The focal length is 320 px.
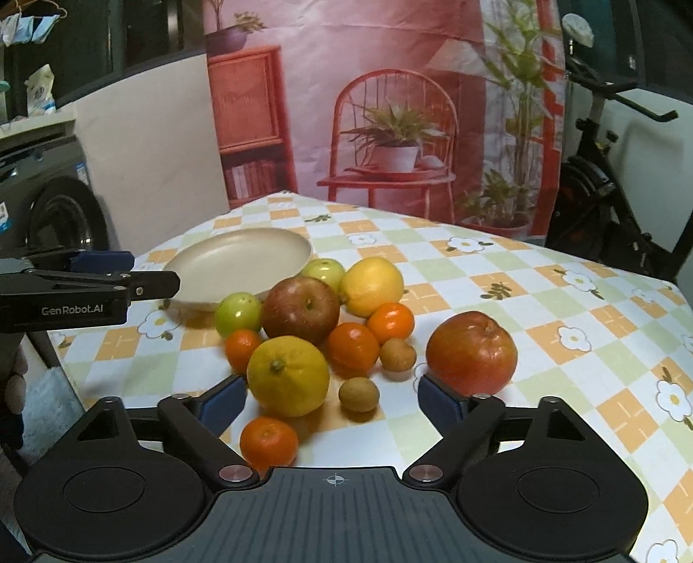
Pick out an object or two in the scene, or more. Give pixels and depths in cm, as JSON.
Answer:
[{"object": "empty beige plate", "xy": [238, 263], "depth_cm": 41.8}, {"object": "red apple", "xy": [301, 315], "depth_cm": 25.2}]

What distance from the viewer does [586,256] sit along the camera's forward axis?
1.019 m

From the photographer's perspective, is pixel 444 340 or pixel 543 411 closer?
pixel 543 411

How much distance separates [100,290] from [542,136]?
1.335 meters

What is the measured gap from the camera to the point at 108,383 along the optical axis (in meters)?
0.253

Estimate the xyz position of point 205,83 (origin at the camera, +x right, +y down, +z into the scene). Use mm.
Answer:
(-465, -804, 921)

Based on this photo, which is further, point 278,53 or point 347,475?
point 278,53

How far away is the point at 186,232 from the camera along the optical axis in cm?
56.2

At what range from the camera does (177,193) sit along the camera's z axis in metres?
1.140

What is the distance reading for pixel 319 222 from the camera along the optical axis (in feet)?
1.786

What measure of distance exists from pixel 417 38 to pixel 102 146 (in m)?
1.222

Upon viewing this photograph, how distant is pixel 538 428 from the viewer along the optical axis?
0.066 metres

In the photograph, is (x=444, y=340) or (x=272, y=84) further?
(x=272, y=84)

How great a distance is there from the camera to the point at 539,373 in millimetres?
231

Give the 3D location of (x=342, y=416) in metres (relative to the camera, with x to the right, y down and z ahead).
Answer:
(0.008, 0.082, 0.222)

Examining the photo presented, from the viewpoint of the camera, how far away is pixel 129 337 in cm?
31.1

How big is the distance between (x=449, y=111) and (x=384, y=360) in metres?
0.945

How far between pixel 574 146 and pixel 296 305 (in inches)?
55.08
